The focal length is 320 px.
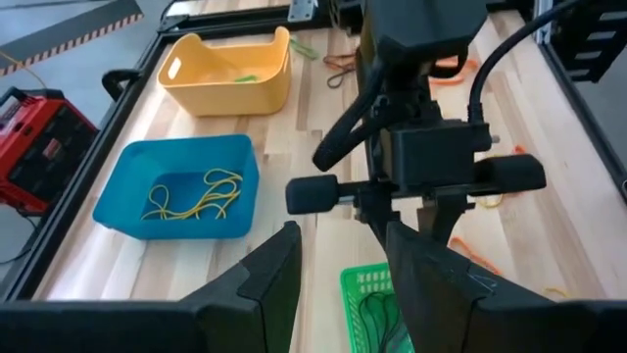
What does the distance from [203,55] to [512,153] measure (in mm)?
530

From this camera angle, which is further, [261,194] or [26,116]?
[26,116]

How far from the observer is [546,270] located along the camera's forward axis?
0.34 metres

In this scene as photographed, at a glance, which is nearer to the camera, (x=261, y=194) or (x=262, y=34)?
(x=261, y=194)

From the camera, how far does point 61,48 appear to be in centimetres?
244.1

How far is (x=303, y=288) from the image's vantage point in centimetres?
36.1

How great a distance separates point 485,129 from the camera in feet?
0.59

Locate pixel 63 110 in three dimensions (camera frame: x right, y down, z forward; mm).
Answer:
(-1218, -333, 1510)

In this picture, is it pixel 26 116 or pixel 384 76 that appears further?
pixel 26 116

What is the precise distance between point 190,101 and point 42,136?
4.516 ft

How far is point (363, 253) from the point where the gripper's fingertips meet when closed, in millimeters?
279

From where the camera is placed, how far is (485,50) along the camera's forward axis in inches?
21.52

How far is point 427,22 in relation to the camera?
16.2 cm

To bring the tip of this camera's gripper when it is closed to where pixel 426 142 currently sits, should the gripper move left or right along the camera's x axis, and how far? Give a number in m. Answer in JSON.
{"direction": "right", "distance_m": 0.051}

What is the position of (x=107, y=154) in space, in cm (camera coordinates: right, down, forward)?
(-34.7, -4.2, 52.2)

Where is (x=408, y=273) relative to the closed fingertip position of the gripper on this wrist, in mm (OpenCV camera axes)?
(15, 6, -23)

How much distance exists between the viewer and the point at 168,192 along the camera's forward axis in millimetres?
461

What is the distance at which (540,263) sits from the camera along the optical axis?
1.123ft

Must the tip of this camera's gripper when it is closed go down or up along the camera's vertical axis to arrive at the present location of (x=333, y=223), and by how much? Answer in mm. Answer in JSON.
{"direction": "down", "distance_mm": 36}

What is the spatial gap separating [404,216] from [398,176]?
0.23 m

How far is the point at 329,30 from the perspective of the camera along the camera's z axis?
63.9 centimetres

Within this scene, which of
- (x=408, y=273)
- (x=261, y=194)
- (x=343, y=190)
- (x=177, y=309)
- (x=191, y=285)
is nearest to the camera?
(x=177, y=309)

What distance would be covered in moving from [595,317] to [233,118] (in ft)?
1.77

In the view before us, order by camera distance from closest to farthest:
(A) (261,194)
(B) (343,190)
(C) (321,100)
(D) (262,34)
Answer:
(B) (343,190)
(A) (261,194)
(C) (321,100)
(D) (262,34)

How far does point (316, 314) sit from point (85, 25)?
326.9cm

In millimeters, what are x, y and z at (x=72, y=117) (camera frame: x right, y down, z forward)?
(-1208, -308, 1551)

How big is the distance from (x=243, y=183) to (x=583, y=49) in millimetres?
736
